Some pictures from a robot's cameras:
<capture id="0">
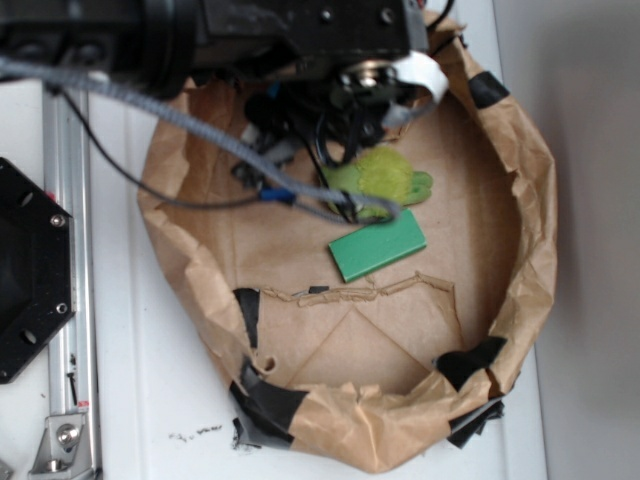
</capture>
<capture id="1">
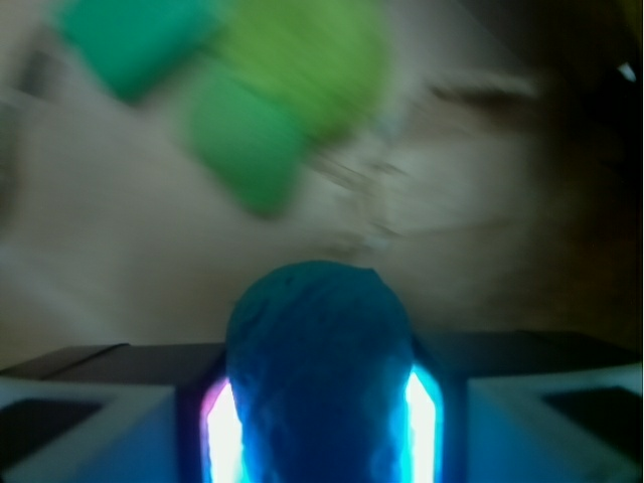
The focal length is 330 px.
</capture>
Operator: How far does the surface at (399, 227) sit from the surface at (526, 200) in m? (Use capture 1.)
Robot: 0.043 meters
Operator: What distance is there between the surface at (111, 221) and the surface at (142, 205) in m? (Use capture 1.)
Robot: 0.013 meters
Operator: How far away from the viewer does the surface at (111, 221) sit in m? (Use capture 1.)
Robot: 0.111 meters
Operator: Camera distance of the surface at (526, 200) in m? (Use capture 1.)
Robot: 0.107 meters
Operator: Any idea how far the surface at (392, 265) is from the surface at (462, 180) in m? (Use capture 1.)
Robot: 0.036 meters
